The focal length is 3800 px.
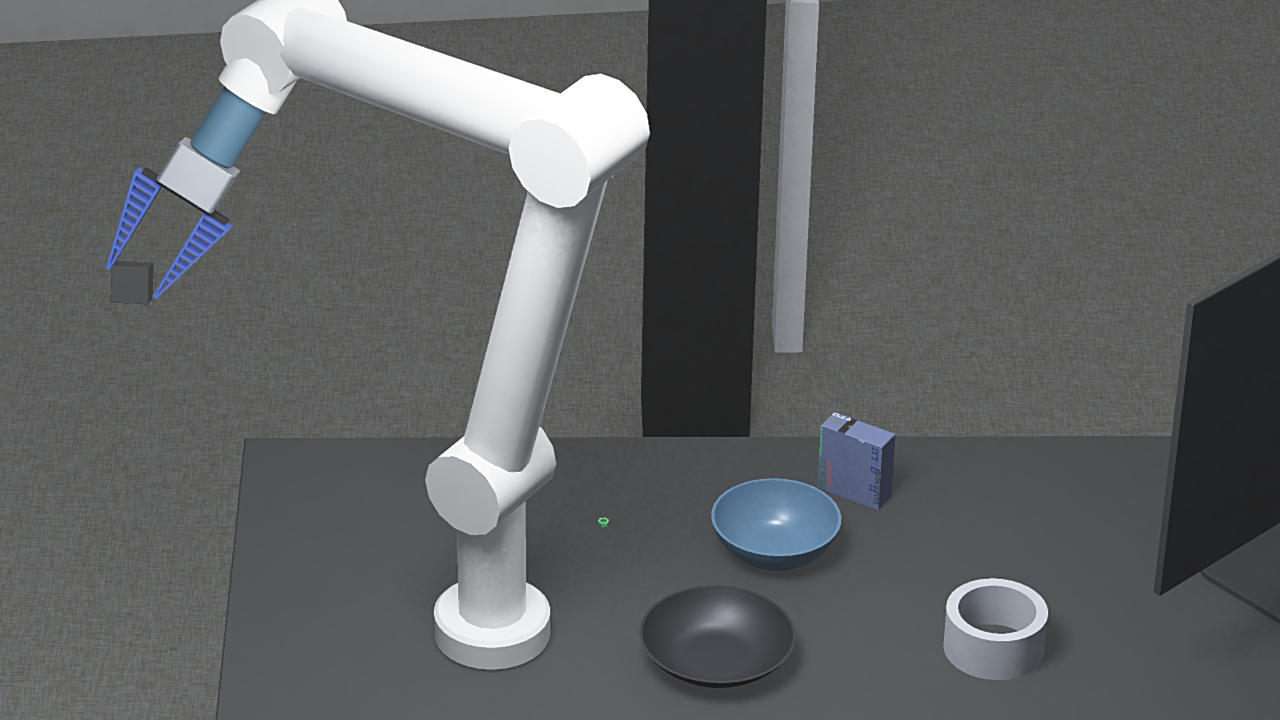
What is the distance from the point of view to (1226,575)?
3.800m

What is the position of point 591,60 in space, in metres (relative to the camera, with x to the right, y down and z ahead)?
(-0.079, -0.490, 6.221)

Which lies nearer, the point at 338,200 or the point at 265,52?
the point at 265,52

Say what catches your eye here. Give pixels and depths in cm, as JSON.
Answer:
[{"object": "box", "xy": [856, 461], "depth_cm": 388.0}]

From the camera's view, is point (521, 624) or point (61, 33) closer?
point (521, 624)

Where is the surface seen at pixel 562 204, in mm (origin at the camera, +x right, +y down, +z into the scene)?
(-68, -136, 3319)

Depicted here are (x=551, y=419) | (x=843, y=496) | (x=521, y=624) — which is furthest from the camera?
(x=551, y=419)

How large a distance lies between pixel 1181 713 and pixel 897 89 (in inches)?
104.03

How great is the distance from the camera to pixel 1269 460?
3.655 m

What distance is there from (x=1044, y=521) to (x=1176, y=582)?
27.6 cm

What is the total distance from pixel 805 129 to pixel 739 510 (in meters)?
1.532

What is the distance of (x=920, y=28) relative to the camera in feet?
20.759

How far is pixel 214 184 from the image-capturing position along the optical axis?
3.727m

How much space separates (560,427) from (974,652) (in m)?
1.763

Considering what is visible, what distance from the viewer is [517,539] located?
362.5cm

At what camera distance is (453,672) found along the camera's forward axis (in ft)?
12.038

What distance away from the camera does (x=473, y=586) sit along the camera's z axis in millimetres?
3647

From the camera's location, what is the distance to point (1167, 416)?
540.6 cm
